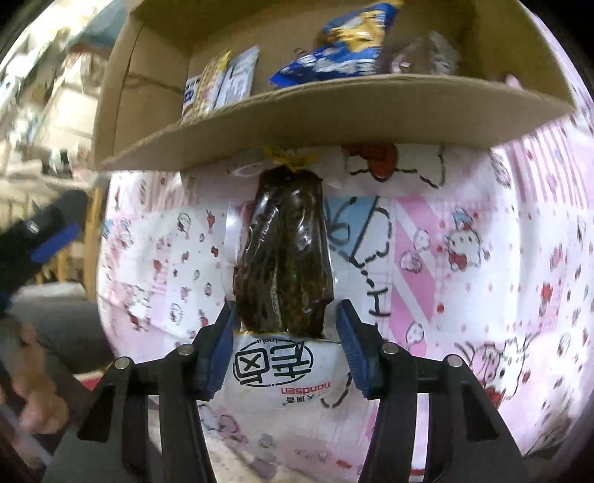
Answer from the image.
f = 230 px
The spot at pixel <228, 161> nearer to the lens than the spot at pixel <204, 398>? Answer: Nope
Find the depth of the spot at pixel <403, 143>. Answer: 126 mm from the camera.
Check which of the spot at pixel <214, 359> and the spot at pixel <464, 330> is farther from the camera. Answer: That would be the spot at pixel <464, 330>.
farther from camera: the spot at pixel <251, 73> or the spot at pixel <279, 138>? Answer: The spot at pixel <251, 73> is further away.
